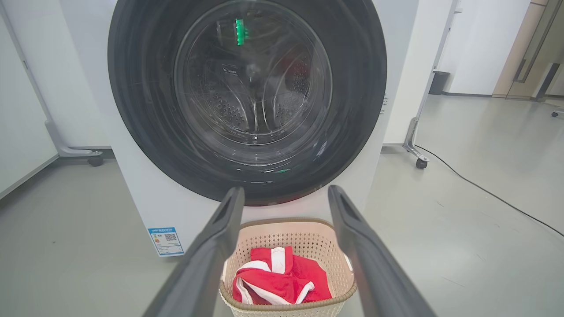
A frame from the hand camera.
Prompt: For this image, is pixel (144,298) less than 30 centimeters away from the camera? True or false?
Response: False

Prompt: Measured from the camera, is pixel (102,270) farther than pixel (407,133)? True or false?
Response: False

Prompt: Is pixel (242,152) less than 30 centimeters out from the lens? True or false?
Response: False

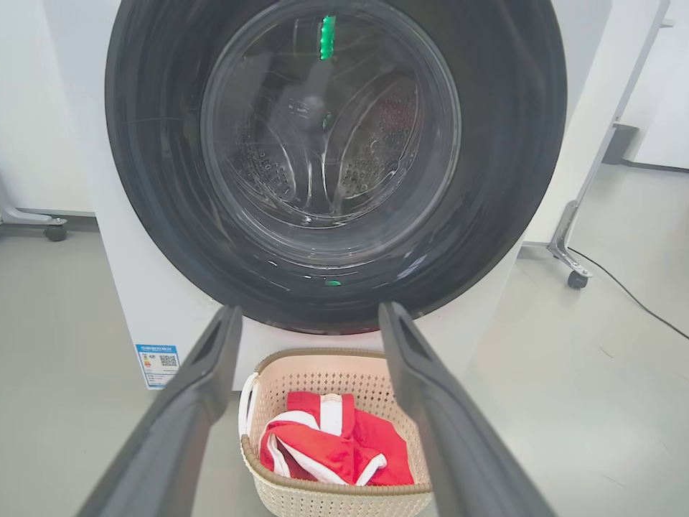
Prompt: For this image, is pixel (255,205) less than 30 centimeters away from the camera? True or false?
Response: False

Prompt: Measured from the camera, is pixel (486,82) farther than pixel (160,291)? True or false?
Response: False

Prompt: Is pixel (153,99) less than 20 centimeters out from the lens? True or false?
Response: False

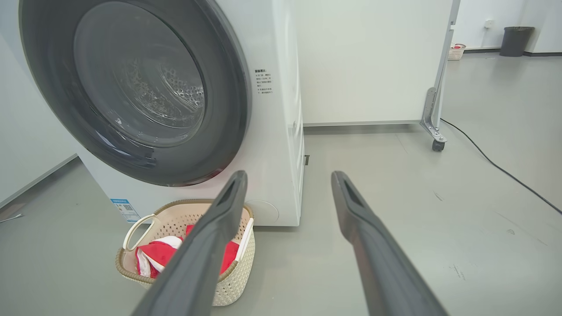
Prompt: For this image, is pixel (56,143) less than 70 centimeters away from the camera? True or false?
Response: False

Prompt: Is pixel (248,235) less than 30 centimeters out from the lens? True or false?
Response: False

